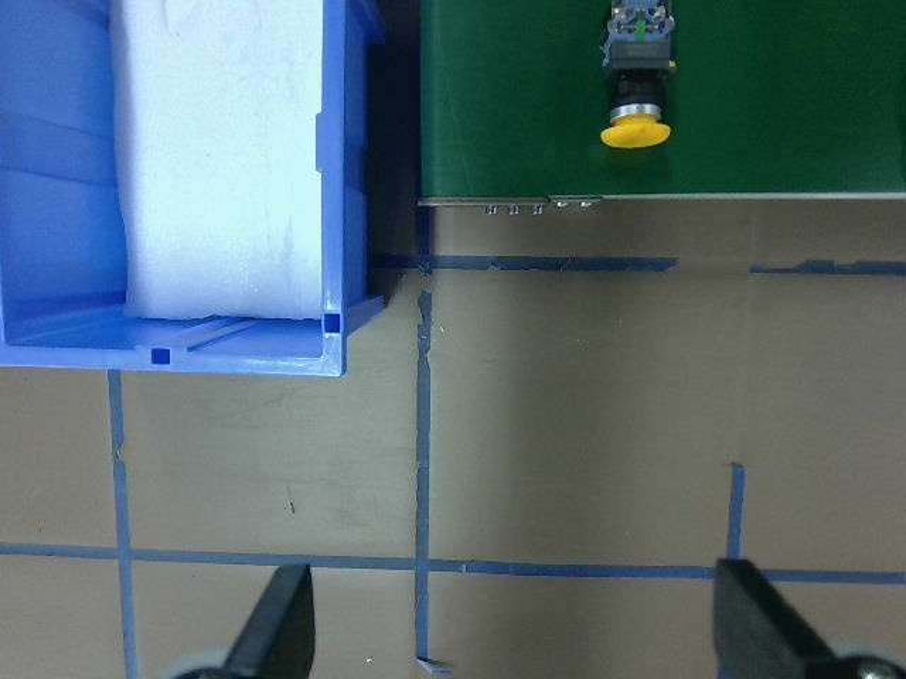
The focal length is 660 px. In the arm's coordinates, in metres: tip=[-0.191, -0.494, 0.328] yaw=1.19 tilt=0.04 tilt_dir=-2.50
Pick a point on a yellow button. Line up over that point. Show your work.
Yellow button: pixel (637, 130)
Spot straight below the gripper: (491, 376)
Gap right in the image ≈ 0.085 m
Gap up in the image ≈ 0.156 m
Image right, in the arm's axes = (cos(yaw), sin(yaw)) = (cos(1.19), sin(1.19)) = (0.372, 0.928)
Image up, in the arm's axes = (-sin(yaw), cos(yaw)) = (-0.928, 0.372)
Move = gap right * image right + gap up * image up = 0.085 * (0.372, 0.928) + 0.156 * (-0.928, 0.372) = (-0.113, 0.137) m
Goal = tip + move = (-0.191, -0.494) + (-0.113, 0.137) = (-0.304, -0.357) m
Length of the move = sqrt((-0.113)^2 + 0.137^2) = 0.178 m
Lined up before the move (within 0.02 m)? 0.178 >= 0.02, so no
